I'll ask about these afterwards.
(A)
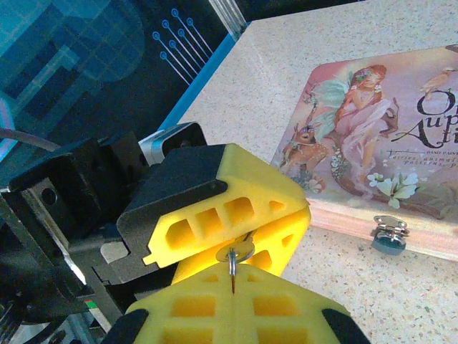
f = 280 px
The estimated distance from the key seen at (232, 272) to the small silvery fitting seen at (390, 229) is 193 millimetres.
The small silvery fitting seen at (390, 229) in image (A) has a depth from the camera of 225 millimetres.
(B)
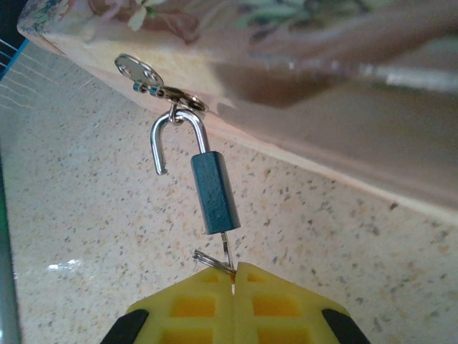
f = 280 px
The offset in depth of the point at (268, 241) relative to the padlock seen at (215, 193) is 44 millimetres.
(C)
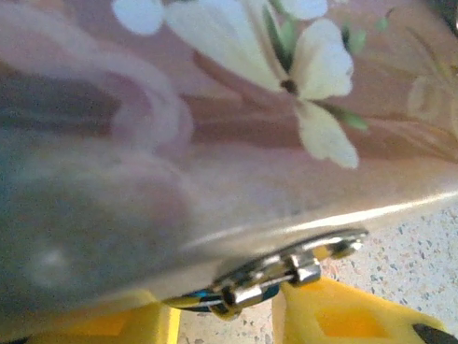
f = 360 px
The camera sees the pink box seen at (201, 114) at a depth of 34 millimetres.
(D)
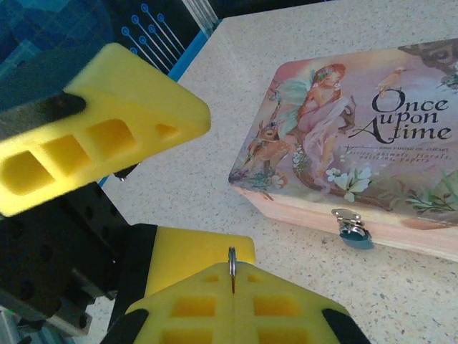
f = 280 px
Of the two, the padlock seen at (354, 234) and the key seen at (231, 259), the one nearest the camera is the key.
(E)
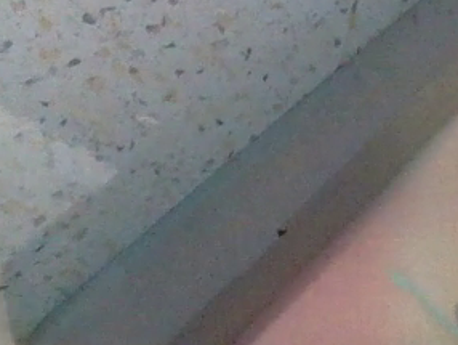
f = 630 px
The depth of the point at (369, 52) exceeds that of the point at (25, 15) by 38 millimetres.
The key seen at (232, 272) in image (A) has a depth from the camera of 82 millimetres.
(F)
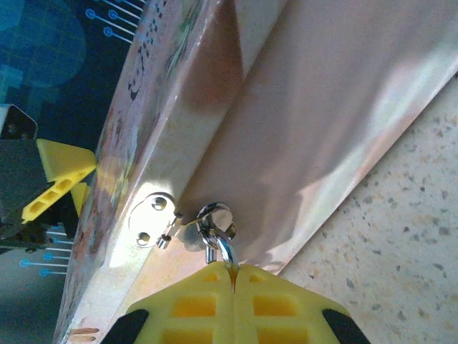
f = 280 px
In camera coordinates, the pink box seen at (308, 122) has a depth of 78 millimetres.
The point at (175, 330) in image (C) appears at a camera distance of 90 millimetres.
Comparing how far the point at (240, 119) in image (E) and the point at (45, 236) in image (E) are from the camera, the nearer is the point at (45, 236) in image (E).
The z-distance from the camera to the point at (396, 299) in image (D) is 242 millimetres.
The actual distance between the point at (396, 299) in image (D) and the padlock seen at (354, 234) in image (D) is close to 68 millimetres.
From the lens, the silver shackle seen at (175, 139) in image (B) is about 185 millimetres away.
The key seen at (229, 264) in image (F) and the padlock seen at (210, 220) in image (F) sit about 15 millimetres from each other.
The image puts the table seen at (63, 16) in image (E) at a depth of 148 millimetres.
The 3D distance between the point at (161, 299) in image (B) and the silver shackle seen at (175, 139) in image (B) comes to 129 millimetres.
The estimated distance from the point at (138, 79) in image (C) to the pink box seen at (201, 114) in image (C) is 7 millimetres.
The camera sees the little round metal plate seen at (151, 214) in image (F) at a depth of 85 millimetres.
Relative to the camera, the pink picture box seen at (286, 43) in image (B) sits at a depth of 50 millimetres.
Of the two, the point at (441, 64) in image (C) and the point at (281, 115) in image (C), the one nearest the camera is the point at (281, 115) in image (C).
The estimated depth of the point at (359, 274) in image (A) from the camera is 276 millimetres.
